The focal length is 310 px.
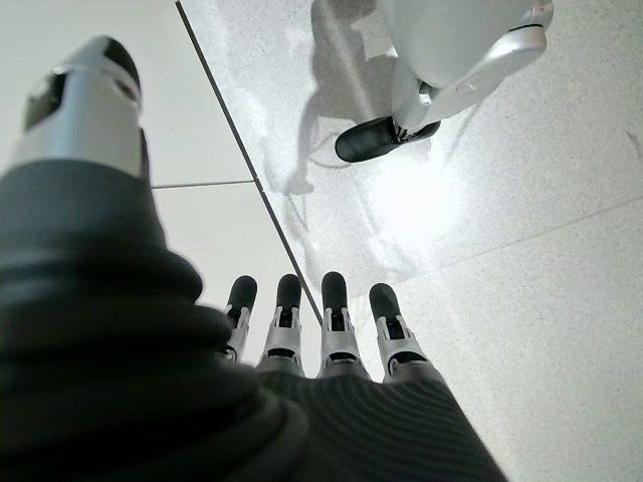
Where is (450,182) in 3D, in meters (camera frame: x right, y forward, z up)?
(0.271, 0.579, 0.070)

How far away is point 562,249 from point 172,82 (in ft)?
2.22

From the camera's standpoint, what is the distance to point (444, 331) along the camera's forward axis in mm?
605

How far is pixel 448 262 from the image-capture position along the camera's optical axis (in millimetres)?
595

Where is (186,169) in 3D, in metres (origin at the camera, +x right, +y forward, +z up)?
(-0.126, 0.354, 0.058)

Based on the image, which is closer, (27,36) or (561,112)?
(27,36)

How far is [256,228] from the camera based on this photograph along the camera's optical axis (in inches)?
18.76

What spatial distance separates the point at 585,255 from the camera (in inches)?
22.36

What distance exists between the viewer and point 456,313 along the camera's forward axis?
1.974ft

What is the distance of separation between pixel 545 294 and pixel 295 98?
0.57 m

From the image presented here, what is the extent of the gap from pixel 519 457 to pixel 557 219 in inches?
17.39

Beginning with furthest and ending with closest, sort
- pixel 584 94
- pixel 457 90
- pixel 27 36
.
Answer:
pixel 584 94 > pixel 457 90 > pixel 27 36

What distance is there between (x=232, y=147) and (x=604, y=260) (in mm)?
663

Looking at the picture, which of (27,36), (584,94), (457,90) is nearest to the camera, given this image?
(27,36)

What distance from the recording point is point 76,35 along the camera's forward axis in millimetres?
275

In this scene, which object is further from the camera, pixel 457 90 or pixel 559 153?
pixel 559 153

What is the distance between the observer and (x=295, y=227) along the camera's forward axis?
0.62m

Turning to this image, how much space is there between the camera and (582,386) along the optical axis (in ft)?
1.93

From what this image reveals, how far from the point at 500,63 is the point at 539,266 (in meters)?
0.45

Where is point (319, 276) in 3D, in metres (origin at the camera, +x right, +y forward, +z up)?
(0.039, 0.625, -0.110)

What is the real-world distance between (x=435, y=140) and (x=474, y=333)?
365 mm

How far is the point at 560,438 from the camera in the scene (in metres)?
0.59

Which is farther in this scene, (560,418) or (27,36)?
(560,418)
